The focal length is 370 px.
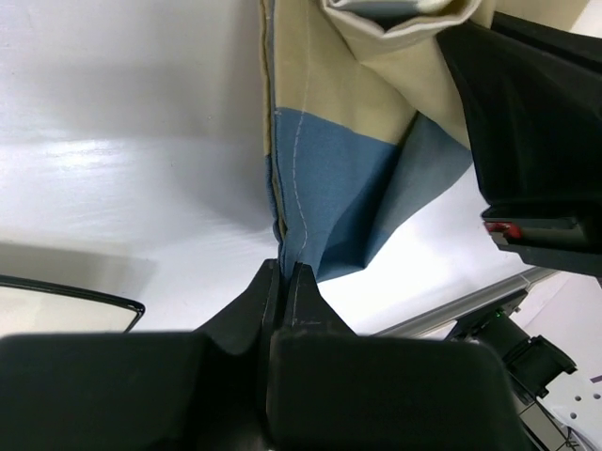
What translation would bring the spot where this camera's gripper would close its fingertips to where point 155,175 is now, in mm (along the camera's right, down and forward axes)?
(-58, -40, 12)

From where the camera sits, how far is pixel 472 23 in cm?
14.3

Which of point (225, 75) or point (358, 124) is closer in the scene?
point (225, 75)

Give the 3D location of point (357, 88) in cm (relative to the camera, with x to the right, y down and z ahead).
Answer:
(2.7, -6.6, 17.2)

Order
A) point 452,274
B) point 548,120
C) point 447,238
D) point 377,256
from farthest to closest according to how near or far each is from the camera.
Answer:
1. point 452,274
2. point 447,238
3. point 377,256
4. point 548,120

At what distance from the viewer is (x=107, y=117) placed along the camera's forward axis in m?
0.14

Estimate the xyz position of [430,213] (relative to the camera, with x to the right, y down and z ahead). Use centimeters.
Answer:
(10.7, -1.3, 30.5)

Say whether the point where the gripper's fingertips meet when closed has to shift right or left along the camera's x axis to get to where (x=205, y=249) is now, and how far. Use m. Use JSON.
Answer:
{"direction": "left", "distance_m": 0.047}

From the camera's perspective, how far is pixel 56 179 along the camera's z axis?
0.466 feet

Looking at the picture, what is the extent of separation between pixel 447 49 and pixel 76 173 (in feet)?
0.53

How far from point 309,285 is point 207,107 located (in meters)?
0.09

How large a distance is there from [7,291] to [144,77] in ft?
0.37

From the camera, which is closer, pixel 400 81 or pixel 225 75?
pixel 225 75

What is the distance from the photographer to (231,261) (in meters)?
0.22

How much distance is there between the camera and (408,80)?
0.569ft

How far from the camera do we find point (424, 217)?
0.30 meters

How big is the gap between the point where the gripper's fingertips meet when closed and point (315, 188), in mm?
46

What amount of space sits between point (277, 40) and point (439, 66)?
0.264 ft

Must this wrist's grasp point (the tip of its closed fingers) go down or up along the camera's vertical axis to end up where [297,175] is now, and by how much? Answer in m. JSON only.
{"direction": "up", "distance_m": 0.040}

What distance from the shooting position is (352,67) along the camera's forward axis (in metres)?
0.16

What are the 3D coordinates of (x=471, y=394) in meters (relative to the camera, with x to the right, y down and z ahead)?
(0.014, 0.014, 0.031)

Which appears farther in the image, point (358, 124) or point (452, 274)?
point (452, 274)

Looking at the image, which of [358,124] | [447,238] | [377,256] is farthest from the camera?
[447,238]

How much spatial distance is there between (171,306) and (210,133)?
0.11m

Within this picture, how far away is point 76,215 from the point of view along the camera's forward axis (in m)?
0.15

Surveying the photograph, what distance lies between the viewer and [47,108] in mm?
125

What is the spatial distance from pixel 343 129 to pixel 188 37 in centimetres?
8.0
